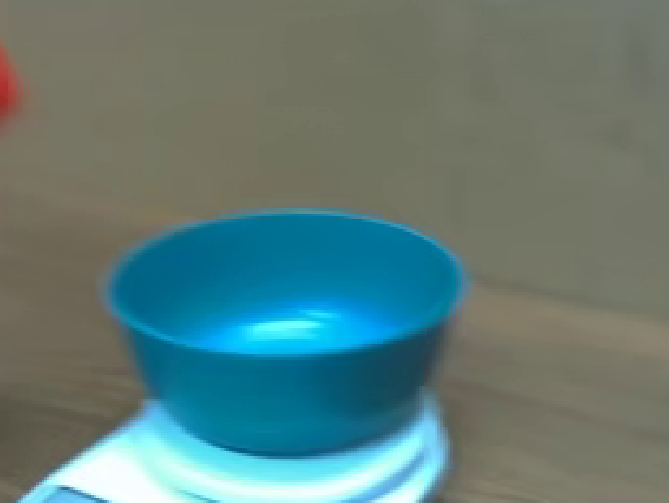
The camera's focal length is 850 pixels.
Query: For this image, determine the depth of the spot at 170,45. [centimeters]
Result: 76.9 cm
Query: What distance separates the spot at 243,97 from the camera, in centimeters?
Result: 74.6 cm
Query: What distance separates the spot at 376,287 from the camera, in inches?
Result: 18.5 in
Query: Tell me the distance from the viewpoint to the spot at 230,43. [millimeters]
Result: 735 mm
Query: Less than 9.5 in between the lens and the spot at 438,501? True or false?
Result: false
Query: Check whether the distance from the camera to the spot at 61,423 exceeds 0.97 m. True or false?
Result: false
